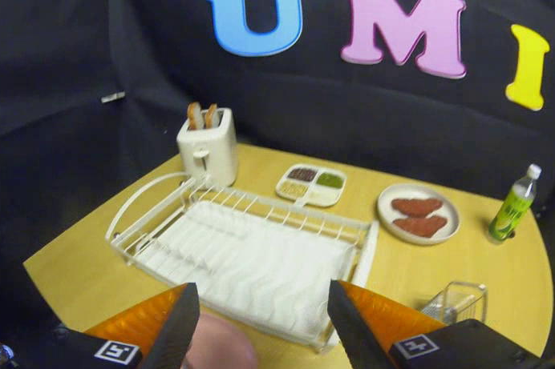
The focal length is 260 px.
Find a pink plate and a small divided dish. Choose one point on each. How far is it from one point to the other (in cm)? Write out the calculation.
Pink plate: pixel (224, 362), depth ≈ 26.1 cm
Small divided dish: pixel (312, 185), depth ≈ 62.4 cm
Difference across the image ≈ 31.1 cm
Depth difference = 62.4 - 26.1 = 36.3 cm
Total distance = √(difference across the image² + depth difference²) = √(31.1² + 36.3²) = 47.8 cm
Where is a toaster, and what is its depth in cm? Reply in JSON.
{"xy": [208, 145], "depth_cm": 56.2}
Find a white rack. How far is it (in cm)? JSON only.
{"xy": [241, 246], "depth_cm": 47.2}
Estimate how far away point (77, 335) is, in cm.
6.2
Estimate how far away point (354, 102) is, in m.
0.66
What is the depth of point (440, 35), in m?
0.45
